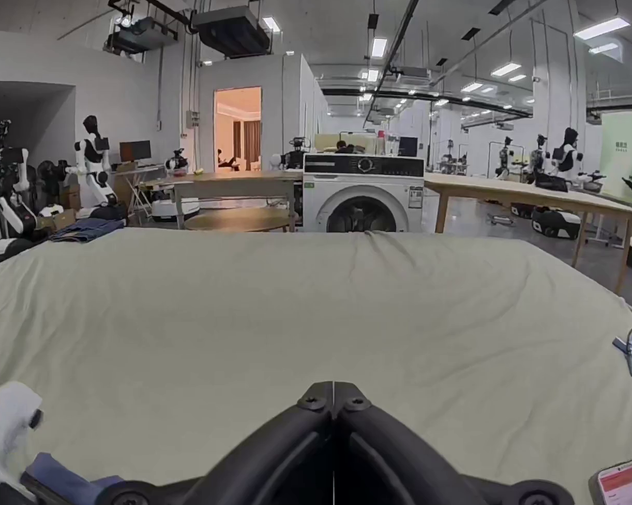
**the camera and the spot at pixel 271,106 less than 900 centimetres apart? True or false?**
True.

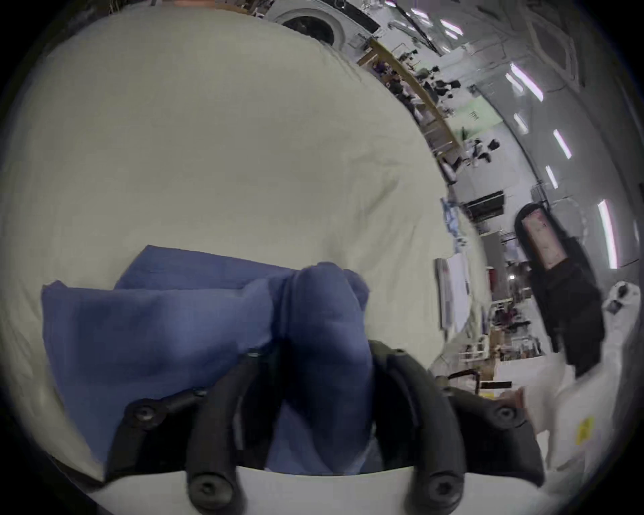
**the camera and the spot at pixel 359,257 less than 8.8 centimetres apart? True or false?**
False.

